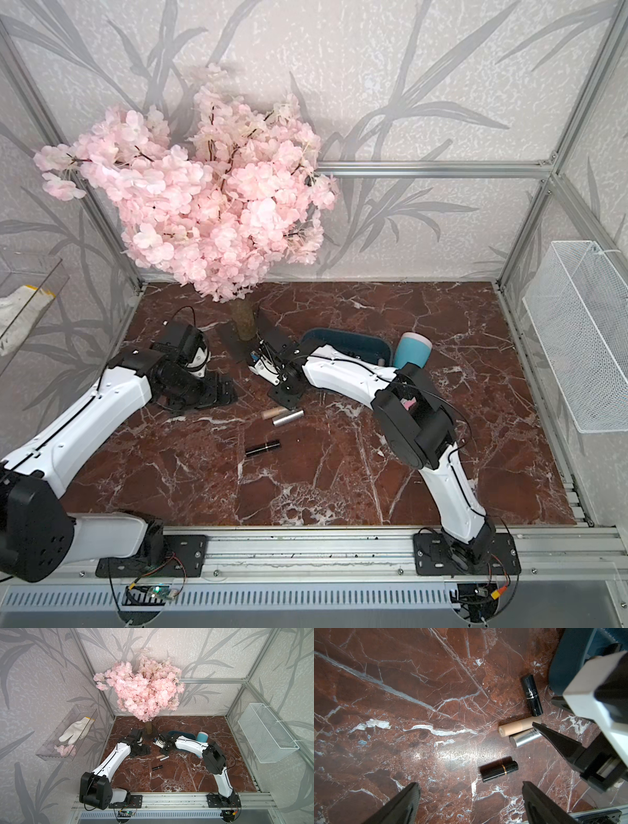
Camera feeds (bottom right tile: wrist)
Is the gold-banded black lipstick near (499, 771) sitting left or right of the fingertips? right
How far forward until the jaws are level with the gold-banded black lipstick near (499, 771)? 9.5 cm
